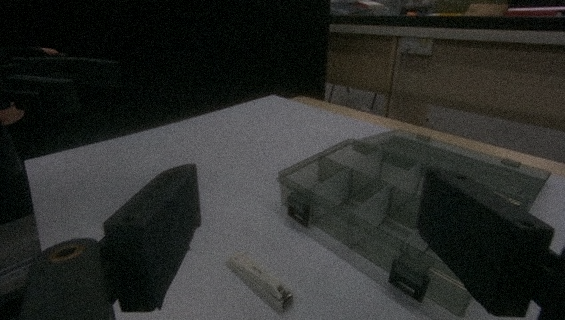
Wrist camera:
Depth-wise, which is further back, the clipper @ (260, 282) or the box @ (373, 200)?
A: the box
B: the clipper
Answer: A
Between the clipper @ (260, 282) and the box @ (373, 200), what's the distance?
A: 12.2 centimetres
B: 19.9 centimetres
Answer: A
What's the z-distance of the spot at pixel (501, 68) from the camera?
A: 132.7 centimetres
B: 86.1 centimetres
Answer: A
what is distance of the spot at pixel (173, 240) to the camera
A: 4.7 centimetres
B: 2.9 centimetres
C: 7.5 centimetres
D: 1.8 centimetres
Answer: C
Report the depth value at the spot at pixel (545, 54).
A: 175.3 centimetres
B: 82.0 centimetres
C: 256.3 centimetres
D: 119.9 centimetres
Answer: D
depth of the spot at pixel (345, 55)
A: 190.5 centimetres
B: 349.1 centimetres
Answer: A
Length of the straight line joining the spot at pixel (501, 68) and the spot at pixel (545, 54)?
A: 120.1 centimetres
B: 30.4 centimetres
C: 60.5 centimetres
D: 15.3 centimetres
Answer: D
